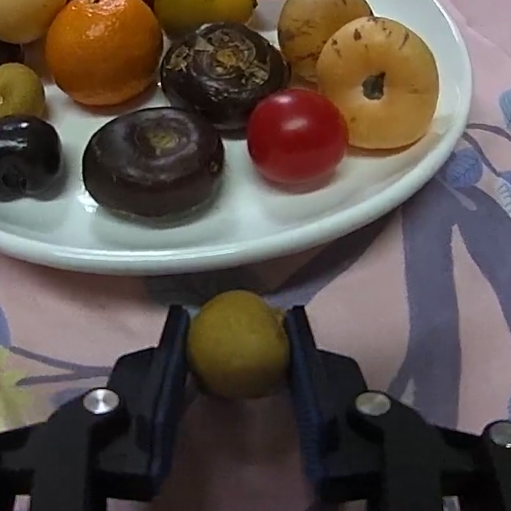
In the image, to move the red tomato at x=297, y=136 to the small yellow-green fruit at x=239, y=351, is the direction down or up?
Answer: down
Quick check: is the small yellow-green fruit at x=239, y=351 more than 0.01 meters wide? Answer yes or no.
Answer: yes
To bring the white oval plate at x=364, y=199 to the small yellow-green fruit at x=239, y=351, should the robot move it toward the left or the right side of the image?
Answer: left
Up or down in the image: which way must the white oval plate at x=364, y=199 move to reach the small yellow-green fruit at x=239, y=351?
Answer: down
